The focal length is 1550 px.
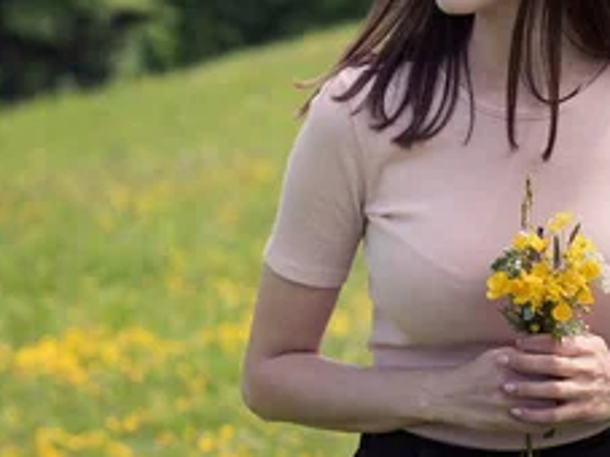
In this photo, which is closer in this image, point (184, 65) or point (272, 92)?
point (272, 92)

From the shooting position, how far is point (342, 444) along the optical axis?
20.2 ft

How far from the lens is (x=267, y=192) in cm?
1183

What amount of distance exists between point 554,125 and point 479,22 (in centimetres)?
21

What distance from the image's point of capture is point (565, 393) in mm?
2136

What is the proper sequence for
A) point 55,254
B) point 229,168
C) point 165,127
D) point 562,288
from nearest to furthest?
point 562,288, point 55,254, point 229,168, point 165,127

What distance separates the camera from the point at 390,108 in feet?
7.44

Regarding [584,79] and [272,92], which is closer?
[584,79]

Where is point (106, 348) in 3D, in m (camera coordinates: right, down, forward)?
(-1.00, 0.60, 7.85)

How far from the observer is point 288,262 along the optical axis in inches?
92.0

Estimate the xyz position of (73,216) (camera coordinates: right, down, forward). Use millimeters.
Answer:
(-1713, -90, 11484)

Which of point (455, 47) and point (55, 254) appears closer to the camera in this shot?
point (455, 47)

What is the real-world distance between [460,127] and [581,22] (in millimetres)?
259

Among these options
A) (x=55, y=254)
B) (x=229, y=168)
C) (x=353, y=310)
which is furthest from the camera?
(x=229, y=168)

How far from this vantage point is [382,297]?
230 cm

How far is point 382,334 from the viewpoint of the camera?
238 centimetres

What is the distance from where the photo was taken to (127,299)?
8959 millimetres

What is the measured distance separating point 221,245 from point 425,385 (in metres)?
7.98

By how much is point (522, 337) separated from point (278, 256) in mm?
409

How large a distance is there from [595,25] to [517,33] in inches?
4.9

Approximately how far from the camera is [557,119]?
7.44ft

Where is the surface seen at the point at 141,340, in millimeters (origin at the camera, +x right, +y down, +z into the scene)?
(-849, 575, 8056)

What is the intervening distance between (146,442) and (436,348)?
172 inches
